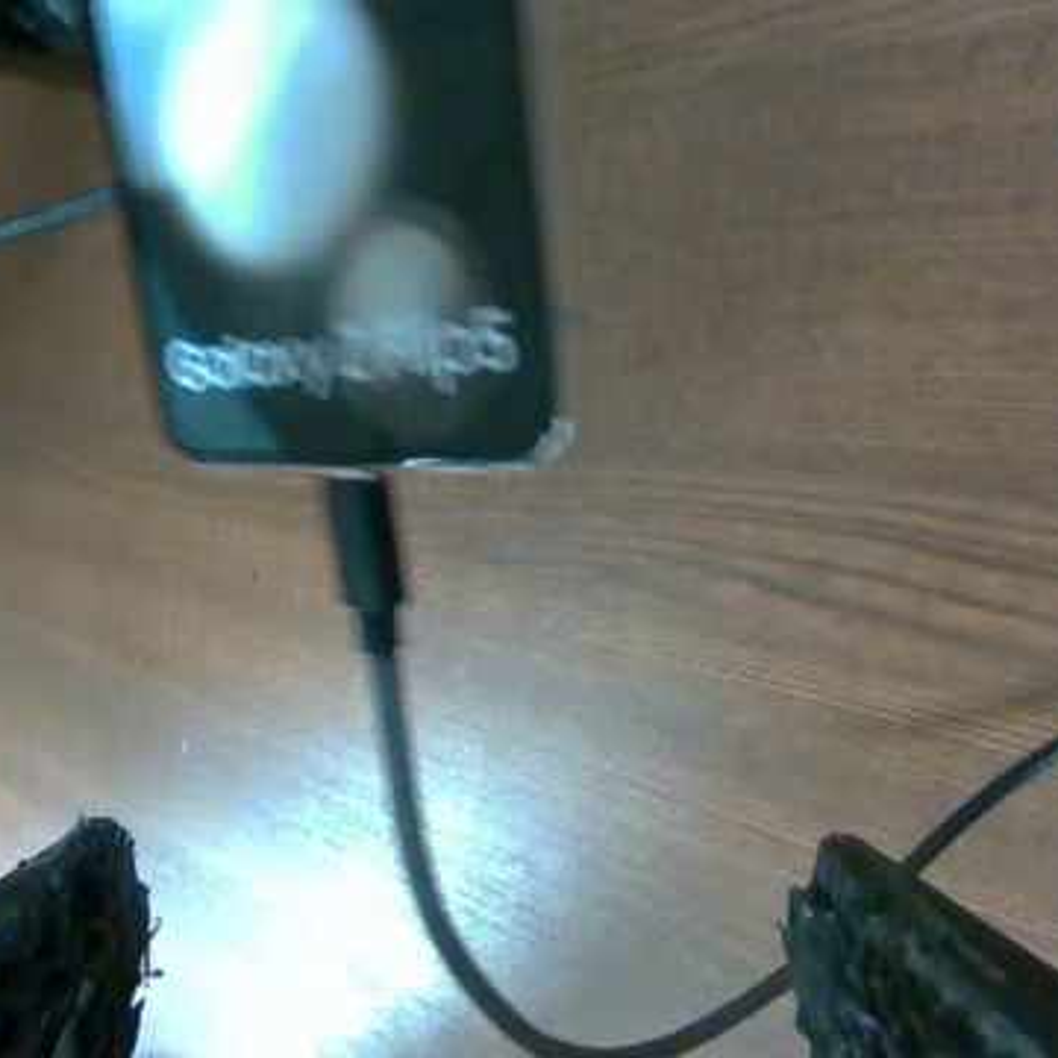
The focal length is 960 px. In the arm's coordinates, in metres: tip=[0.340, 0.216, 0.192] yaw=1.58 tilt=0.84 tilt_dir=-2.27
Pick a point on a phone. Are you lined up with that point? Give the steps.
Phone: at (321, 133)
Going straight down, the gripper lands at: (985, 710)
Gap right in the image: about -0.016 m
Gap up in the image: about 0.079 m
Image right, in the arm's axes = (cos(yaw), sin(yaw)) = (cos(1.58), sin(1.58)) = (-0.009, 1.000)
Image up, in the arm's axes = (-sin(yaw), cos(yaw)) = (-1.000, -0.009)
Move = gap right * image right + gap up * image up = -0.016 * (-0.009, 1.000) + 0.079 * (-1.000, -0.009) = (-0.079, -0.017) m
New position = tip + move = (0.340, 0.216) + (-0.079, -0.017) = (0.261, 0.199) m
Distance to move = sqrt((-0.079)^2 + (-0.017)^2) = 0.081 m
Lined up (within 0.02 m)? 0.081 >= 0.02, so no
